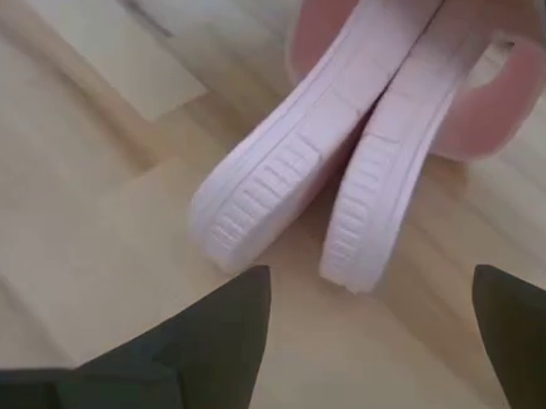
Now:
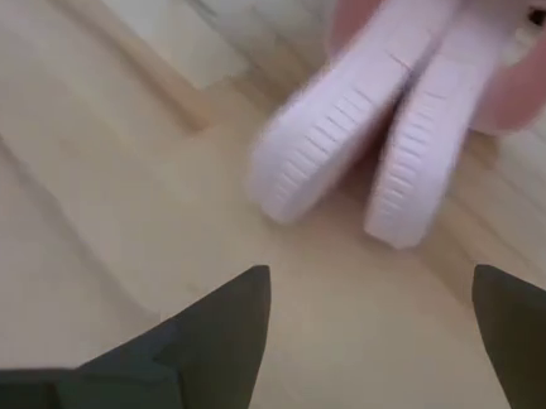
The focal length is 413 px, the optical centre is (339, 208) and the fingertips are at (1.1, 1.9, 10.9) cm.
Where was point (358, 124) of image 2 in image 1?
[302, 176]
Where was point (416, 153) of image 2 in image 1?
[367, 200]
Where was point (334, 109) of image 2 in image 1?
[276, 160]
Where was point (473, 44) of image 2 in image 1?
[429, 79]
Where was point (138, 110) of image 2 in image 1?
[82, 145]
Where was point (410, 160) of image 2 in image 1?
[359, 211]
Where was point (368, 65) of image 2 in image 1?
[316, 109]
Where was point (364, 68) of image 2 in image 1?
[312, 114]
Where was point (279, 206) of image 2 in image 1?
[225, 254]
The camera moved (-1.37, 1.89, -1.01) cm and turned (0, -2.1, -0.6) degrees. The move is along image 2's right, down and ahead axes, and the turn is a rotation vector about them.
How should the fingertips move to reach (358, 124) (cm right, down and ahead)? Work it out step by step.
Same point in image 1: (302, 176)
Lens distortion: small
With the camera's turn undone = (302, 176) rotated by (0, 2.1, 0.6) degrees = (318, 176)
Shift in y = 176 - 124 = 52 px
Pixels from centre = 176 - 208 = -32 px
Depth = (focal length * move down - pixels from centre * move ahead) / shift = (413 * 1.89 - (-32) * (-1.01)) / 52 = (780.57 - 32.32) / 52 = 748.25 / 52 = 14.4 cm
Right of the camera = (x - centre x) * depth / focal length = (358 - 339) * 14.4 / 413 = 0.7 cm
Down from the camera = (y - centre y) * depth / focal length = (124 - 208) * 14.4 / 413 = -2.9 cm
From the fingertips = (right, down, depth) - fingertips = (0.7, -2.9, 14.4) - (1.1, 1.9, 10.9) = (-0.4, -4.8, 3.5) cm
If I closed now, would that point be between the fingertips? no
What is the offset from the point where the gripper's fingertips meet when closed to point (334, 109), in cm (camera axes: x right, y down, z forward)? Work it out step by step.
Same point in image 1: (276, 160)
Lens distortion: small
With the camera's turn undone = (276, 160) rotated by (0, 2.1, 0.6) degrees = (292, 160)
Shift in y = 160 - 109 = 51 px
Pixels from centre = 160 - 208 = -48 px
Depth = (focal length * move down - pixels from centre * move ahead) / shift = (413 * 1.89 - (-48) * (-1.01)) / 51 = (780.57 - 48.48) / 51 = 732.09 / 51 = 14.4 cm
Right of the camera = (x - centre x) * depth / focal length = (334 - 339) * 14.4 / 413 = -0.2 cm
Down from the camera = (y - centre y) * depth / focal length = (109 - 208) * 14.4 / 413 = -3.5 cm
From the fingertips = (right, down, depth) - fingertips = (-0.2, -3.5, 14.4) - (1.1, 1.9, 10.9) = (-1.3, -5.4, 3.5) cm
If I closed now, would that point be between the fingertips? no
